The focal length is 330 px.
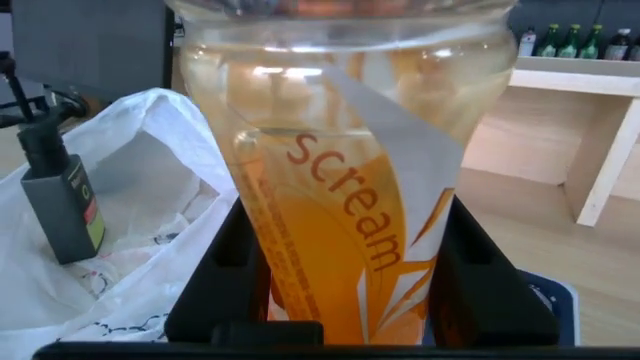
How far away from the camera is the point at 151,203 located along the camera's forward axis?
43.1 cm

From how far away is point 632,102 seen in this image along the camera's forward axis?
33.3cm

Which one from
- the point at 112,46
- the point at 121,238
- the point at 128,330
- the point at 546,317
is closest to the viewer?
the point at 546,317

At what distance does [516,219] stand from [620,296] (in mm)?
128

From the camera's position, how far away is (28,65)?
676 mm

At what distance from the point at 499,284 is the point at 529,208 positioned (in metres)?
0.441

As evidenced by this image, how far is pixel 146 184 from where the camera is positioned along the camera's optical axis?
1.423 ft

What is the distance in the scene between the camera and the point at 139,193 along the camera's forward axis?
1.402 feet

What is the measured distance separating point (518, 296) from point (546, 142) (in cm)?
49.7

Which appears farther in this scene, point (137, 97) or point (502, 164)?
point (502, 164)

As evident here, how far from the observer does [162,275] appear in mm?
280

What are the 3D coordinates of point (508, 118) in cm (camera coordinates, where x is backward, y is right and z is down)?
(-47.7, 28.1, -9.5)

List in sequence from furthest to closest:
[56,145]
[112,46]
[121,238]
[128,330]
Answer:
[112,46], [121,238], [56,145], [128,330]

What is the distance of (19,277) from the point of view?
298 millimetres

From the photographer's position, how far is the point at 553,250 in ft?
1.205

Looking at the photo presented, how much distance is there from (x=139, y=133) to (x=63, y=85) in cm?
32.8

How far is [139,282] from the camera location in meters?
0.278

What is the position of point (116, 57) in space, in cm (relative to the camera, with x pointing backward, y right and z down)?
(-49.9, -30.6, -19.2)

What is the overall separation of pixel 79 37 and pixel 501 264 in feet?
2.284

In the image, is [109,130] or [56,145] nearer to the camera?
[56,145]

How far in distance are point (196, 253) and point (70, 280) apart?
0.452 feet

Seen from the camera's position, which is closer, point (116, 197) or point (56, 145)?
point (56, 145)

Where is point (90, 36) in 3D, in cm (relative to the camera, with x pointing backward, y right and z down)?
(-52.9, -36.7, -23.8)
